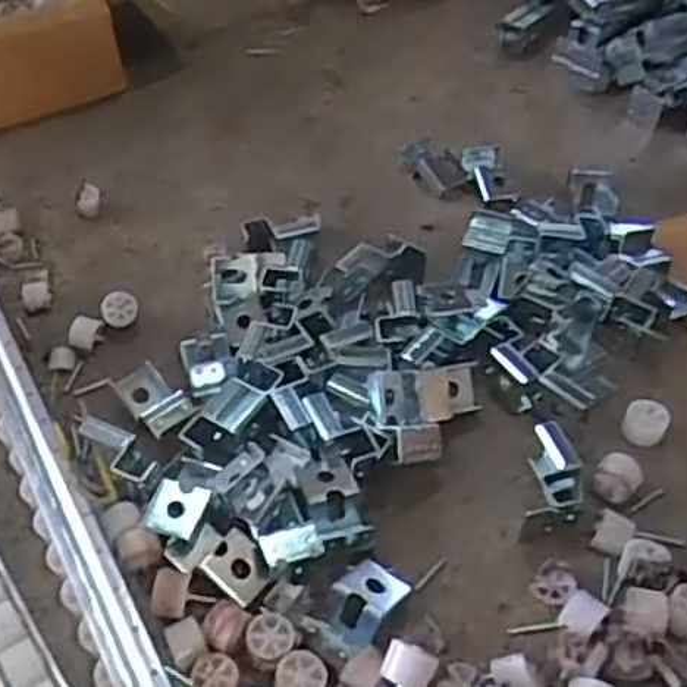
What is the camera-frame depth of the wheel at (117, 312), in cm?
89.6
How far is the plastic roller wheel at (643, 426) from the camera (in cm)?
78.1
